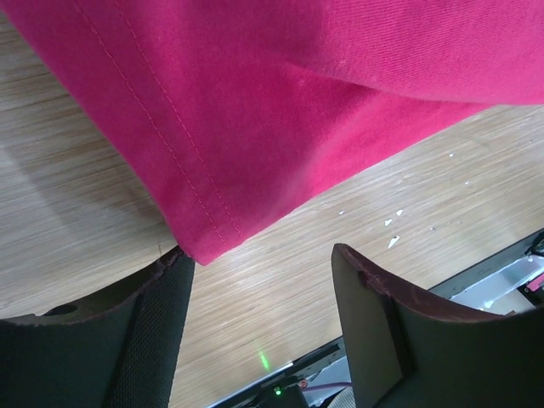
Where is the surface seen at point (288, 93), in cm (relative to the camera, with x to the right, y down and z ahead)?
(0.5, -3.4, 10.1)

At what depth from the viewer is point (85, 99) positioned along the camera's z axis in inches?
3.28

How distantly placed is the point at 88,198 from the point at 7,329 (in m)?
0.078

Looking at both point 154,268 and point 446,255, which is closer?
point 154,268

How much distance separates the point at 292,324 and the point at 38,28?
0.965 feet

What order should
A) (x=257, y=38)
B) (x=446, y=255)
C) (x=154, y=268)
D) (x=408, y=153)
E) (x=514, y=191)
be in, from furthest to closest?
(x=446, y=255) > (x=514, y=191) > (x=408, y=153) > (x=154, y=268) > (x=257, y=38)

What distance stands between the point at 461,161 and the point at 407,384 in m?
0.193

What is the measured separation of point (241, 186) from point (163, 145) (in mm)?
31

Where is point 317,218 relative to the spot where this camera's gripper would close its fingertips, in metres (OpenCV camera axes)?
(0.029, -0.011, 0.042)

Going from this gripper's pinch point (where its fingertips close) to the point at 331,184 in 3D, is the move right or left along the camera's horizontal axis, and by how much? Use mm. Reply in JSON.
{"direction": "right", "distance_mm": 31}

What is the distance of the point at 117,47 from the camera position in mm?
77

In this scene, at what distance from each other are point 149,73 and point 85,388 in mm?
72

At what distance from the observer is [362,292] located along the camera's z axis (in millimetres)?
102

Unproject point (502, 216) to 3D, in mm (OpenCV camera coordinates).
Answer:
(263, 12, 377)

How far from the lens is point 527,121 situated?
224 mm

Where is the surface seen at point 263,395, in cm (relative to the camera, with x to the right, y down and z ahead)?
(-1.3, 24.3, 42.4)

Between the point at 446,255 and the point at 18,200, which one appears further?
the point at 446,255

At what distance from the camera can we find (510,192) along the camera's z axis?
12.81 inches

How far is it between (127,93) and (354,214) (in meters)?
0.155

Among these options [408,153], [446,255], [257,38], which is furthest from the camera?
[446,255]

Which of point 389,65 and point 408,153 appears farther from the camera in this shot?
point 408,153

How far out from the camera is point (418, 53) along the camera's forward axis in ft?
0.305

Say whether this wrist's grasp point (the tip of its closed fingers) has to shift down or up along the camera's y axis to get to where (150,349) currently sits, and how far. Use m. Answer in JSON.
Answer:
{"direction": "down", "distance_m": 0.022}

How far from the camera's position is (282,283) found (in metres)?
0.234

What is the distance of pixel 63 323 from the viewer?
57mm

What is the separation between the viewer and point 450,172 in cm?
22.8

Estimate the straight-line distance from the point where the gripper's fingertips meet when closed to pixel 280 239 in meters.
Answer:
0.041
